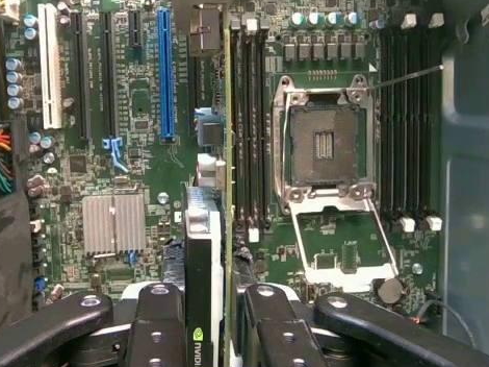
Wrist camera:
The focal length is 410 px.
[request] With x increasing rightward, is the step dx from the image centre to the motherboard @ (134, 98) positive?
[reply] no
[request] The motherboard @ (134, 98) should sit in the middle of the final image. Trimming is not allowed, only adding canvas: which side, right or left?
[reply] left
